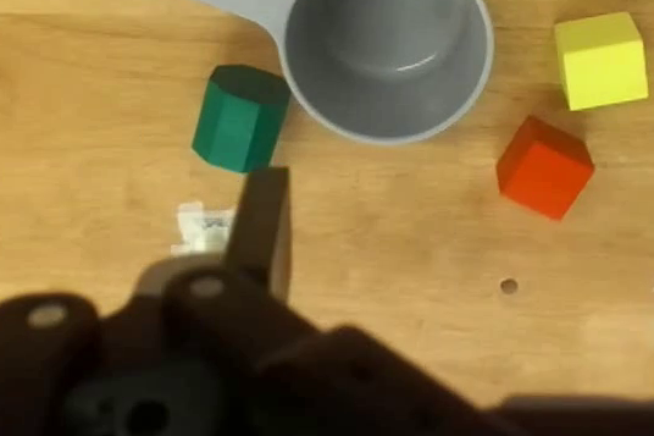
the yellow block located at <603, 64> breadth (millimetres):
36
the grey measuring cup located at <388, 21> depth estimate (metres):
0.413
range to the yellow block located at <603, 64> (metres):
0.386
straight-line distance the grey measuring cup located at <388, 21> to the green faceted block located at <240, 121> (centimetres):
8.2
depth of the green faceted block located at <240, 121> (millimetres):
398
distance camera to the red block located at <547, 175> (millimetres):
406
